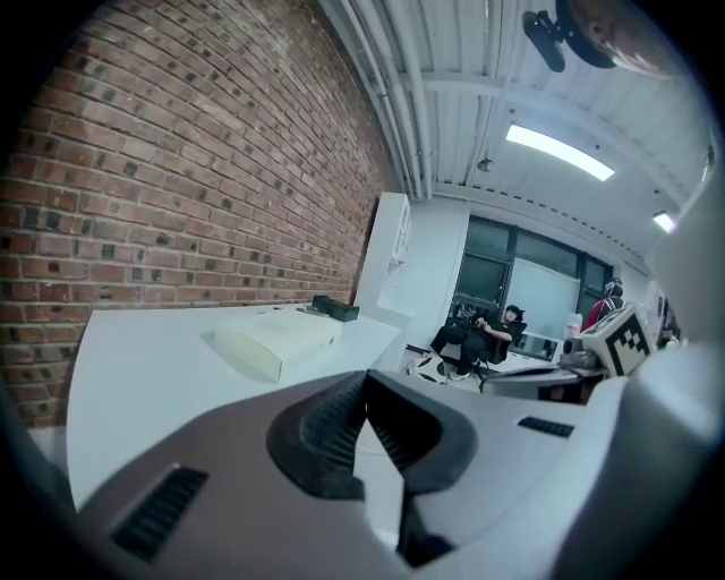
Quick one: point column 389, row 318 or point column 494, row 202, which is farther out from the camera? point column 494, row 202
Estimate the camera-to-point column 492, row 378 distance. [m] 0.15 m
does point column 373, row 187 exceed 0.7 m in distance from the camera yep
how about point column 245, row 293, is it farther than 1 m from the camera nope
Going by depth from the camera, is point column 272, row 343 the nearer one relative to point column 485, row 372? yep
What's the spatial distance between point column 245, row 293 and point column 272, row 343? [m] 0.51 m
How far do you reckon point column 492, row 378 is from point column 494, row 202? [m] 3.22 m
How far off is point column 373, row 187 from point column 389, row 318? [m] 1.30 m
